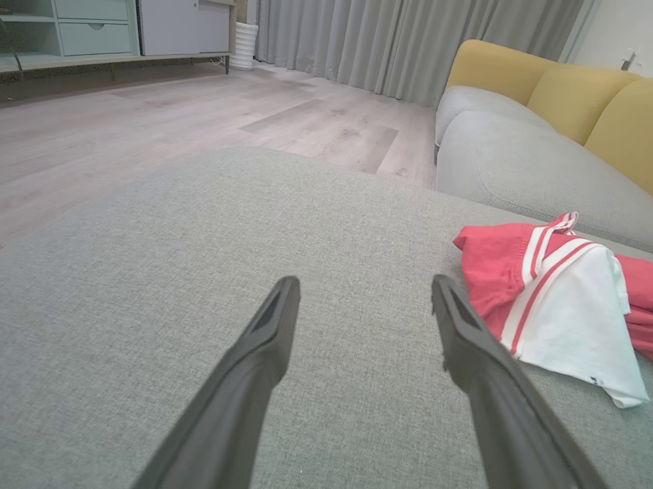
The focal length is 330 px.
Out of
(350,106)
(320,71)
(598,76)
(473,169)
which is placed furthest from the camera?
(320,71)

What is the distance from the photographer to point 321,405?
184 millimetres

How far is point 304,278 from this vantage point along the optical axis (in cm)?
26.0

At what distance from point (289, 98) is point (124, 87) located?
102.8 cm

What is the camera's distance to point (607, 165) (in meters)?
0.977

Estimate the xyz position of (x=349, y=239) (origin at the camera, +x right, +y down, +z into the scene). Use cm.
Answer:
(2.2, -0.5, 31.1)

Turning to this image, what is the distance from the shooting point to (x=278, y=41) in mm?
3644

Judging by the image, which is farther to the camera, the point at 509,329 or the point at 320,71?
the point at 320,71

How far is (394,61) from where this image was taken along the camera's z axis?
3.371 metres

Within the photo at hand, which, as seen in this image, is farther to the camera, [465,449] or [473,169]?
[473,169]

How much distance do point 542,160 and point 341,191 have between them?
694 millimetres

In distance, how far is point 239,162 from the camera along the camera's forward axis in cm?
45.4

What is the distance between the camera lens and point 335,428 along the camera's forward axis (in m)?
0.175

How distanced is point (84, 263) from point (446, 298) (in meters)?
0.267

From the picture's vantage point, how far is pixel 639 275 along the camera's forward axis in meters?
0.250

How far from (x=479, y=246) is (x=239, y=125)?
5.662 feet

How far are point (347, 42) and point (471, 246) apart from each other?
378.2 cm

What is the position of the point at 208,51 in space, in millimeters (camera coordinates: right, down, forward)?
(-838, -1386, 2499)

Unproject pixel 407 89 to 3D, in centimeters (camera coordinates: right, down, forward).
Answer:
(84.4, -162.3, 345.5)

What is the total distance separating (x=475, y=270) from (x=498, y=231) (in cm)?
4.5

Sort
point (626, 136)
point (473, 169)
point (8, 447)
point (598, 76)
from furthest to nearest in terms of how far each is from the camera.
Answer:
1. point (598, 76)
2. point (626, 136)
3. point (473, 169)
4. point (8, 447)

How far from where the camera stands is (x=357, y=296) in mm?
250

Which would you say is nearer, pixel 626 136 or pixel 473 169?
pixel 473 169
